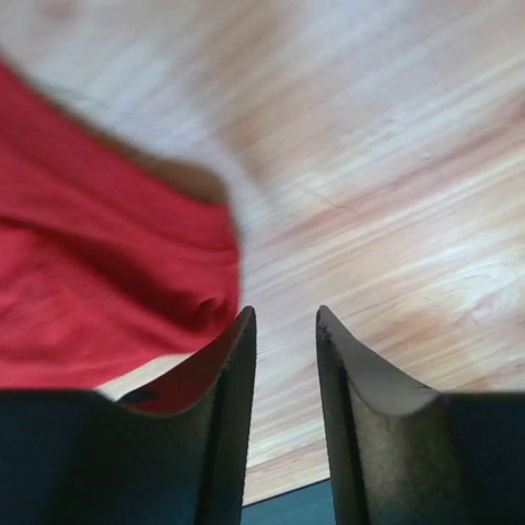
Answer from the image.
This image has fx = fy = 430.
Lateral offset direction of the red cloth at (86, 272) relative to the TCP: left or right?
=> left
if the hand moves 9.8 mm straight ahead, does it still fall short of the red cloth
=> yes
